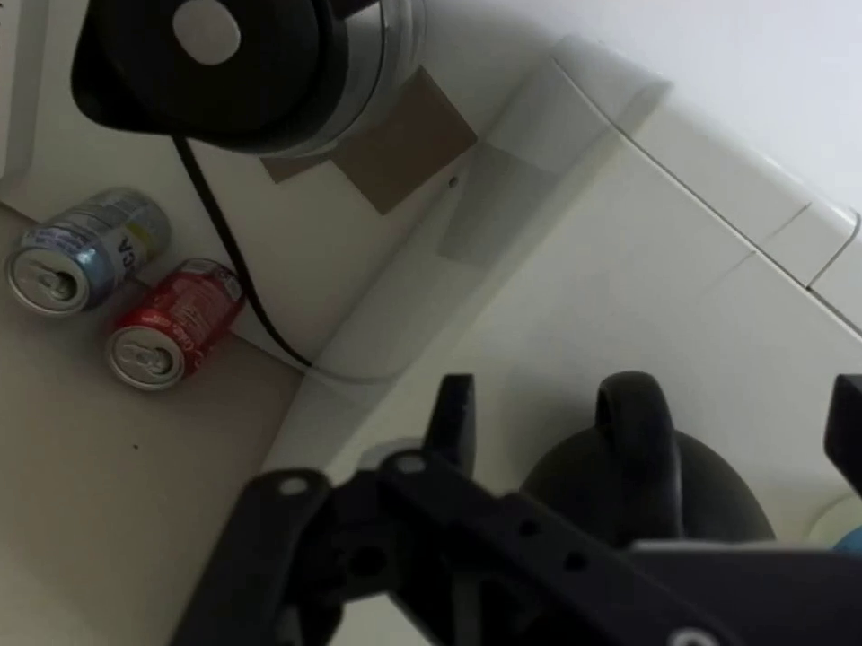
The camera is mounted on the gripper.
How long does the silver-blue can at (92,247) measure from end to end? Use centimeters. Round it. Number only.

13

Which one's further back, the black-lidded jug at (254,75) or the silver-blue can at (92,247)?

silver-blue can

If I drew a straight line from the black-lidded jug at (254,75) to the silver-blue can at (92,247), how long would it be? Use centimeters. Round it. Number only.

25

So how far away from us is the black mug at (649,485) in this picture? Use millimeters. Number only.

208

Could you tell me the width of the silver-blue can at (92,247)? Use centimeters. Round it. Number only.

7

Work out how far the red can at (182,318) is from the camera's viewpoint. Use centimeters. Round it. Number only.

49

